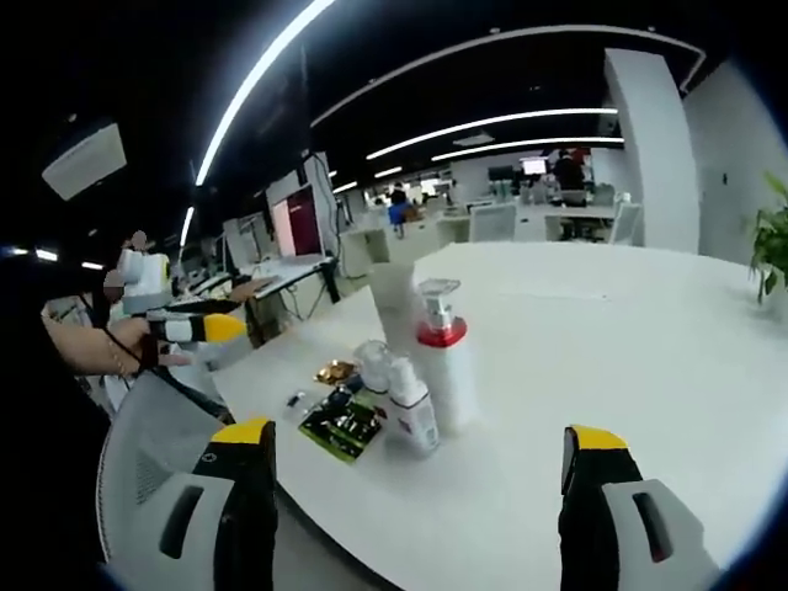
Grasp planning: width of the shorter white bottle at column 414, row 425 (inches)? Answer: 1.4 inches
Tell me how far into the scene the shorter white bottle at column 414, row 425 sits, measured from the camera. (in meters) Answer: 0.216 meters
